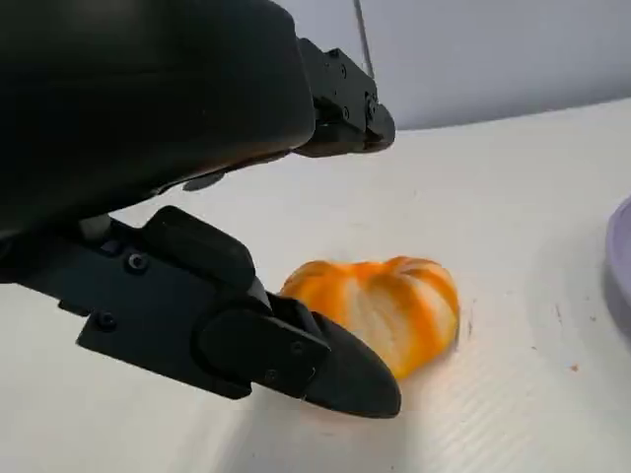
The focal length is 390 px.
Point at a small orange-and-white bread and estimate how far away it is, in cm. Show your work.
Location: (397, 304)
Edges: (339, 264), (450, 344)
Size in pixels = sqrt((450 - 339)^2 + (344 - 264)^2) = 137 px
Actual size ≈ 7.2 cm
Distance from the camera = focal length * actual size / size in pixels = 390 * 7.2 / 137 = 20.5 cm
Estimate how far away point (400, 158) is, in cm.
42.0
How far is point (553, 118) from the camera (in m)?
0.393
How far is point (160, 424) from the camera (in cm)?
22.6
